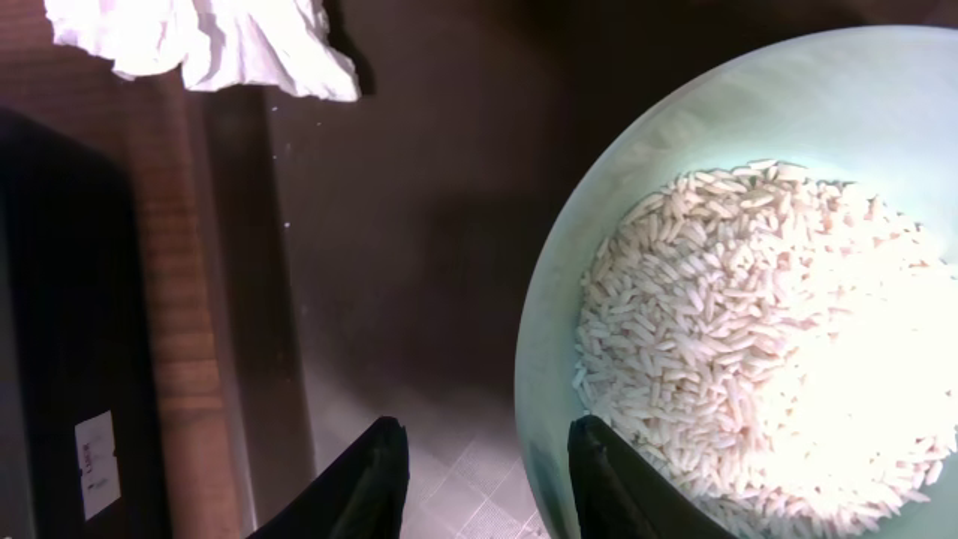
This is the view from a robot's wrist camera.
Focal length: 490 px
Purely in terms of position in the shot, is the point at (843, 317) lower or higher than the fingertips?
higher

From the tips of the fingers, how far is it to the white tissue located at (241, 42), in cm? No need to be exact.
11 centimetres

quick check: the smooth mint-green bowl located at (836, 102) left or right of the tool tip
right

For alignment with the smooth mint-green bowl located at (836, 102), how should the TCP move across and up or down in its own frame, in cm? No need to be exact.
right: 7 centimetres, up: 6 centimetres

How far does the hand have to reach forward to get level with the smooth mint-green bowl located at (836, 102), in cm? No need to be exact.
3 centimetres

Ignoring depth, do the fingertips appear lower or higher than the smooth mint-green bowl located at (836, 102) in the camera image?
lower

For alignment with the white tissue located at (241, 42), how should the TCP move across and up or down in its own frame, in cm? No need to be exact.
left: 6 centimetres, up: 7 centimetres

